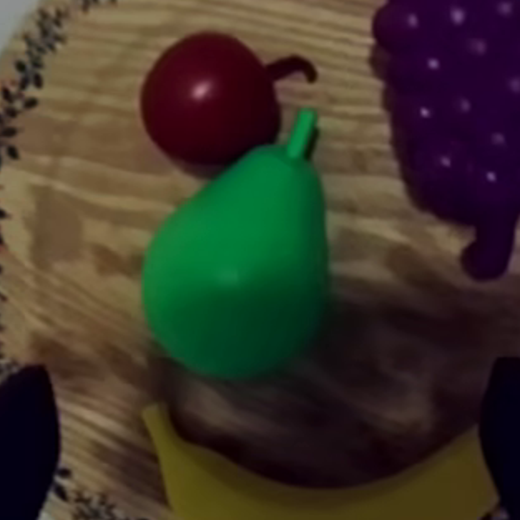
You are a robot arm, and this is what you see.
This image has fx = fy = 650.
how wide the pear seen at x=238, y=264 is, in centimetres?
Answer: About 6.2 cm, judging by the image.
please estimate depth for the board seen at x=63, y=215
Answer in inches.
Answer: Roughly 11.2 in.
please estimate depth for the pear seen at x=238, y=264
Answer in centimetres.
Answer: Around 20.4 cm.
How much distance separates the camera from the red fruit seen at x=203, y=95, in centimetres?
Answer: 22.1 cm, roughly.
